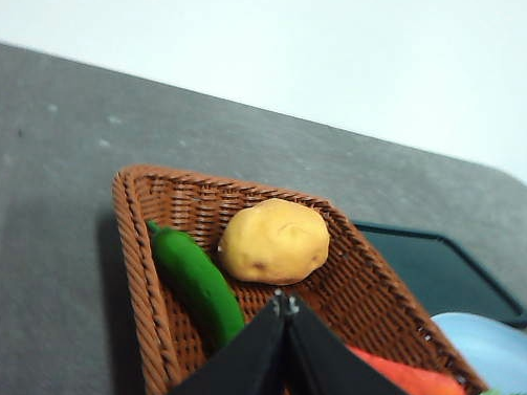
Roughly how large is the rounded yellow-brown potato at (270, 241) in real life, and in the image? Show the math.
Real size ≈ 8.2 cm
Edges: (222, 236), (327, 247)
Apparent size = √((327 − 222)² + (247 − 236)²) = 106 px
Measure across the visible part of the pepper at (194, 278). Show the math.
Real size ≈ 2.6 cm
Edges: (179, 288), (214, 266)
Apparent size = √((214 − 179)² + (288 − 266)²) = 41 px
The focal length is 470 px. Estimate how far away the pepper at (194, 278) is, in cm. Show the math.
Distance = focal length × real size ÷ apparent size = 470 × 2.6 ÷ 41 = 29.8 cm
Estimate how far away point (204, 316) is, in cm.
28.9
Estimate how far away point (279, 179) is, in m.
0.594
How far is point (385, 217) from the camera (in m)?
0.621
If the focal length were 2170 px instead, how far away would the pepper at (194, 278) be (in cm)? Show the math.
Distance = focal length × real size ÷ apparent size = 2170 × 2.6 ÷ 41 = 137.6 cm
